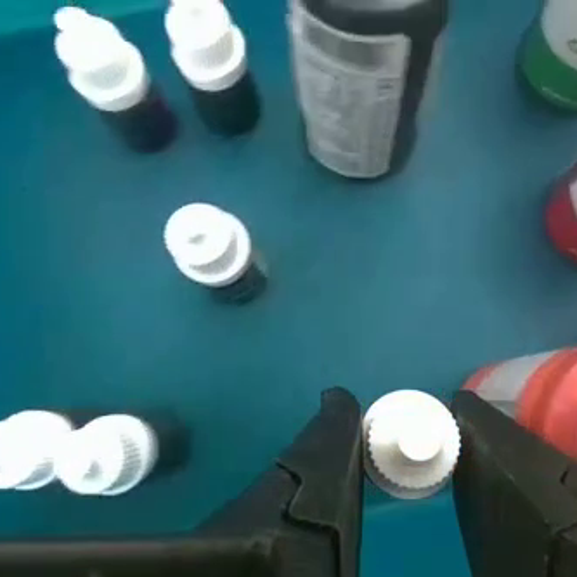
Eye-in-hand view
Which side of the small white cap located at (108, 453) would you tap to send it away from the middle of the picture, right or left? Right.
Which half of the photo could be discarded by mistake without losing the small white cap located at (108, 453), right or left? Right.
